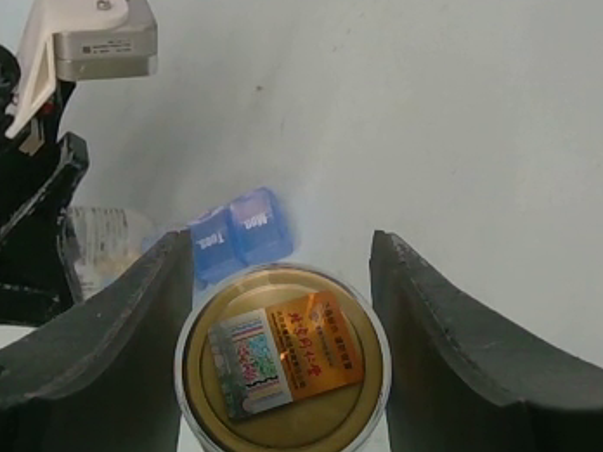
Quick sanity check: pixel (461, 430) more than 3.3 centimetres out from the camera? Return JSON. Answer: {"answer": true}
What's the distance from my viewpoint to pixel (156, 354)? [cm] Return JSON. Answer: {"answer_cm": 10.6}
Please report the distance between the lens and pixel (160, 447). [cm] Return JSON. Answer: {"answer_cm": 11.2}
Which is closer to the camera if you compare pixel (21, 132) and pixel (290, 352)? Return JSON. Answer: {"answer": "pixel (290, 352)"}
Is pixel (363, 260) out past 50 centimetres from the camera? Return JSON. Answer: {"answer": false}
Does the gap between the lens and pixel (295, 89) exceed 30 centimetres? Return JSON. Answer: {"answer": true}
